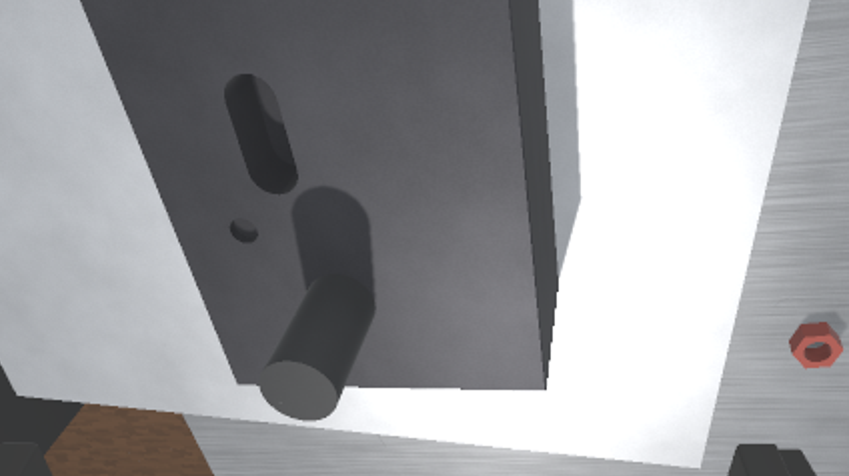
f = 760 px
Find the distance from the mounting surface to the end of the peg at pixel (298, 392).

4.2 centimeters

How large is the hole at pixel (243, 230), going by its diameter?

0.9 centimeters

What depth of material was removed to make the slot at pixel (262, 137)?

1.9 centimeters

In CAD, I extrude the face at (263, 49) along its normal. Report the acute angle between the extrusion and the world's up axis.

0 degrees

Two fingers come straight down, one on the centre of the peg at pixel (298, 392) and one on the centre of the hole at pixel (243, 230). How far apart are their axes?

3.8 centimeters

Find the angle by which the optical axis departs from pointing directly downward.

35 degrees

